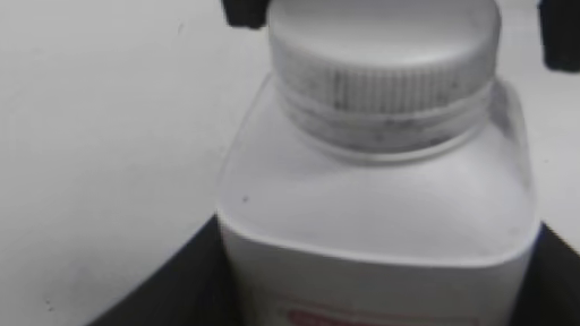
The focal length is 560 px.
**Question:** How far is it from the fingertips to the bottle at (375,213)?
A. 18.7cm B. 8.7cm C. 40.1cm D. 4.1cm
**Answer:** D.

